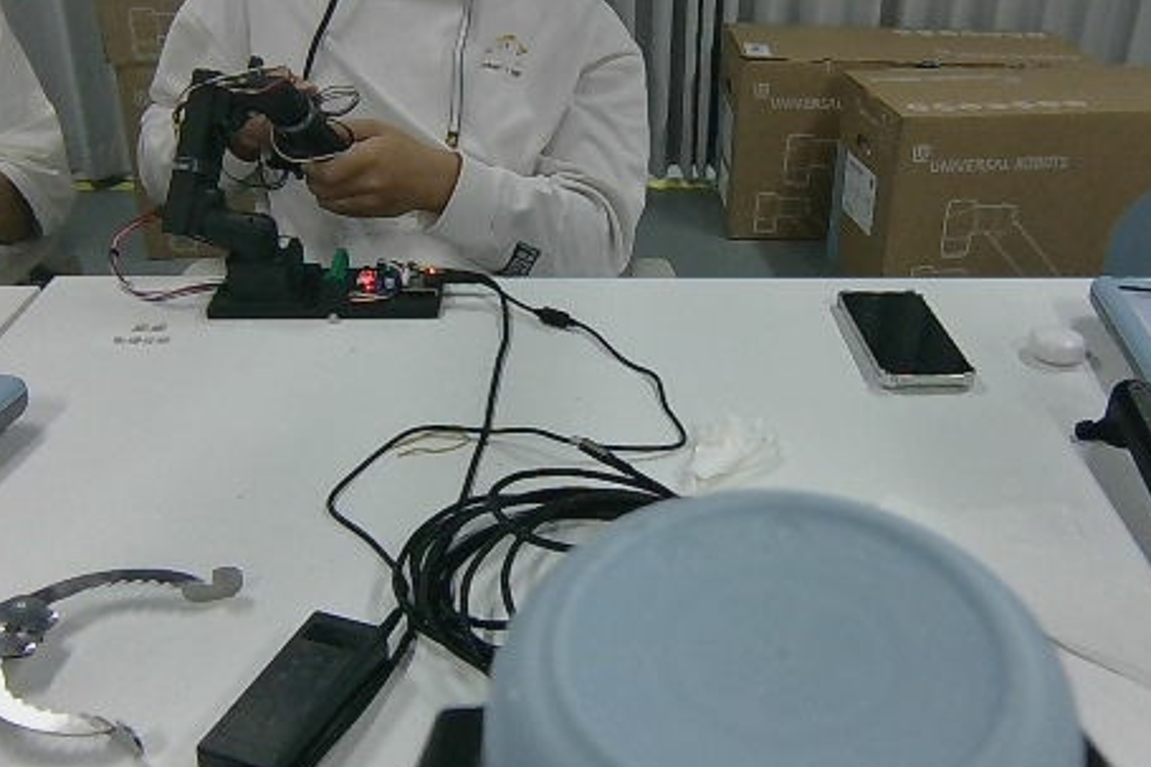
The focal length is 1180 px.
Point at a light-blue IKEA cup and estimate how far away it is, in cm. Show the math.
Pixel: (777, 722)
Edges: (486, 717), (1076, 717)
Size in the image = 1076 - 486 = 590 px
Real size: about 5.8 cm
Depth = focal length * real size / size in the image = 1180 * 5.8 / 590 = 11.6 cm
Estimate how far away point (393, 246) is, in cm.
126.5
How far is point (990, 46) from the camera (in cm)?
310.5
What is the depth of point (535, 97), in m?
1.351
